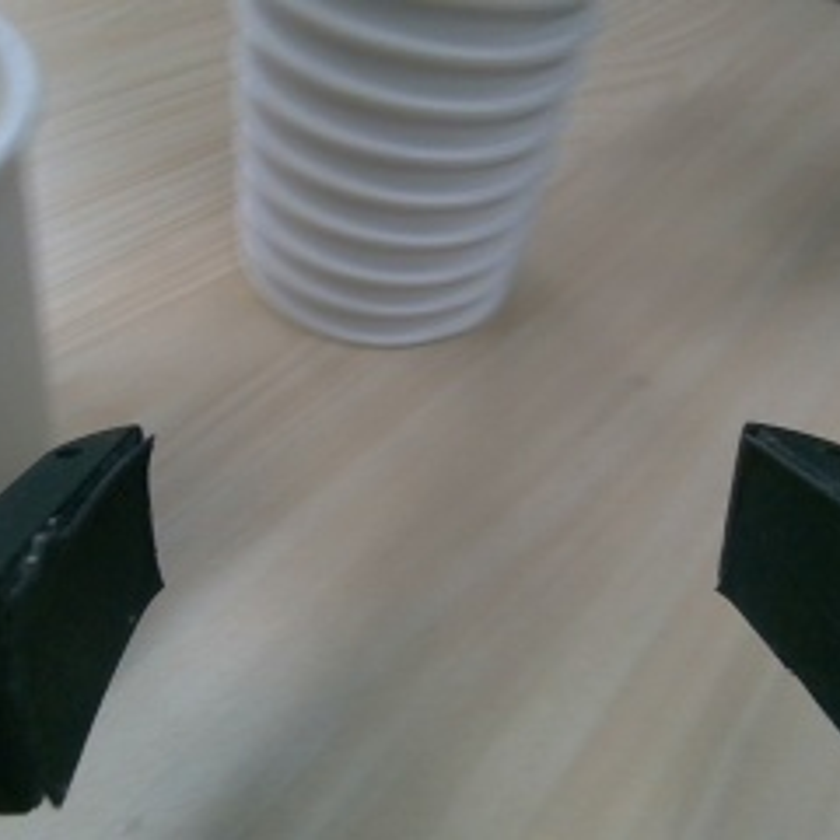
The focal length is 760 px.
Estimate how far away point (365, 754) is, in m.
0.152
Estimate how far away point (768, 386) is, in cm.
23.5
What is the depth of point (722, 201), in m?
0.299
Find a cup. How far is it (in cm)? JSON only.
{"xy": [404, 96], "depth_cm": 16.3}
